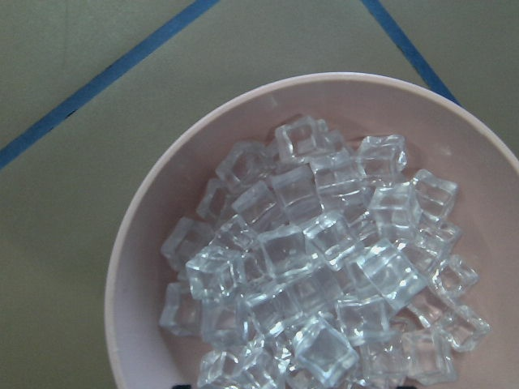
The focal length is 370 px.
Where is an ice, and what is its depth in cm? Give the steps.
Pixel: (294, 186)
Edges: (289, 171), (306, 220)
Apparent size = √((306 - 289)² + (220 - 171)²) = 52 px
Real size ≈ 2.8 cm
Distance = focal length · real size / apparent size = 370 · 2.8 / 52 = 19.9 cm
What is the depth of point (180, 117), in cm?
25.7
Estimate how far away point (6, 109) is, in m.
0.251
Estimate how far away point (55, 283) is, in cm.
25.1
